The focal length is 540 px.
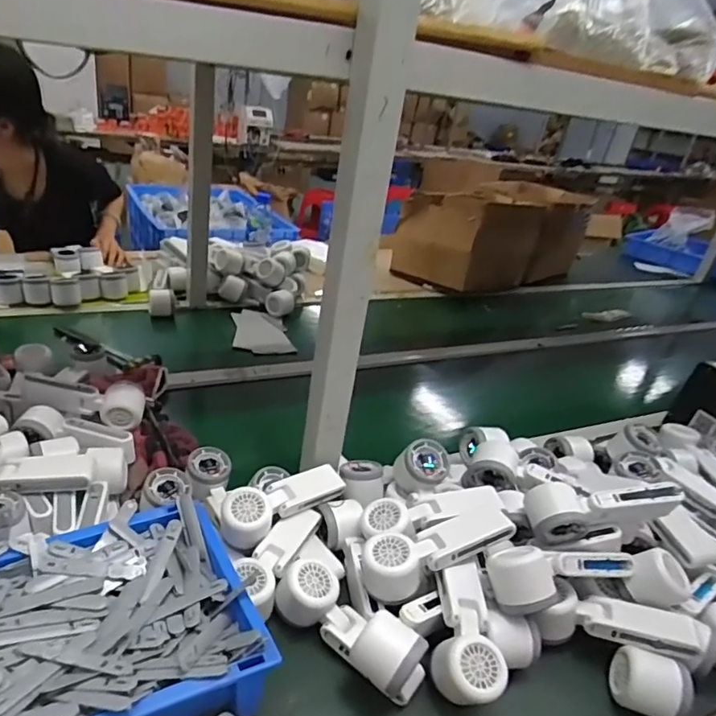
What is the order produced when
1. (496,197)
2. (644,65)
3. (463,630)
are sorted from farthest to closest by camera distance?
(496,197) > (644,65) > (463,630)

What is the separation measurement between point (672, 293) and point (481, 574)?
2.47m

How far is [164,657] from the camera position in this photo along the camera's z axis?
0.40 m

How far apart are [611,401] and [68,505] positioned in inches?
88.15

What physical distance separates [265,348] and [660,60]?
765 mm

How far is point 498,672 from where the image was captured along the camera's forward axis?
48.7 centimetres

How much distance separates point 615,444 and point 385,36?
0.67 m

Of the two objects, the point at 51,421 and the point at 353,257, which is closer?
the point at 353,257

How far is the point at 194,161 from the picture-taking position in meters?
1.12

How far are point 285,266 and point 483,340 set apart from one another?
74.7 centimetres

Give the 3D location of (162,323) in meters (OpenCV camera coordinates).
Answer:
(-0.444, -0.072, 1.186)

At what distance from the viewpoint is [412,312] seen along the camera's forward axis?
1.65m

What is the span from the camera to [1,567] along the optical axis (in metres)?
0.45

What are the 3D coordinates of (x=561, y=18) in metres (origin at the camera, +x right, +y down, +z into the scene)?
(0.235, -0.398, 0.721)

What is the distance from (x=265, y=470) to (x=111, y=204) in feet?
4.20

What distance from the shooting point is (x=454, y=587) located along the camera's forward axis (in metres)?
0.55

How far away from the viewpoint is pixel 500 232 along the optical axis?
170.4cm

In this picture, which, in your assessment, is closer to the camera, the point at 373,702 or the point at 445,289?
the point at 373,702

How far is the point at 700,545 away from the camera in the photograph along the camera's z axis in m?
0.72

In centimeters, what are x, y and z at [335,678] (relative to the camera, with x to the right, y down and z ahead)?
(-2.3, 31.3, 49.8)

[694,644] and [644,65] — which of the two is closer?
[694,644]

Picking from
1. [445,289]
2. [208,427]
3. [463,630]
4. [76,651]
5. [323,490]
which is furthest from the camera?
[445,289]

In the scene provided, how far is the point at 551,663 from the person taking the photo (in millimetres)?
560
